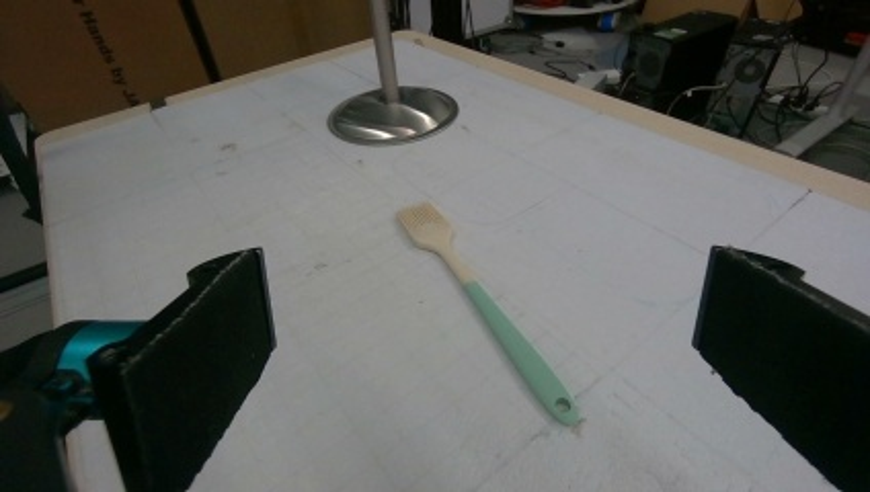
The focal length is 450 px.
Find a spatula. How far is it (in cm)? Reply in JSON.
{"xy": [423, 222], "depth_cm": 34.2}
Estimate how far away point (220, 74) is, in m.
1.862
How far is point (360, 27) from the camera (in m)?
2.148
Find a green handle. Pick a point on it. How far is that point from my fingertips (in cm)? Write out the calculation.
Where the fingertips would meet: pixel (470, 271), depth ≈ 11.2 cm
Green handle: pixel (555, 396), depth ≈ 22.8 cm
Forward = object depth − fingertip depth = 22.8 − 11.2 = 11.6 cm
Right of the fingertips ≈ 5.2 cm
Down from the fingertips ≈ 7.1 cm
Distance = √(forward² + right² + down²) = √(11.6² + 5.2² + 7.1²) = 14.6 cm
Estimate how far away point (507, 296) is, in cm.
28.9
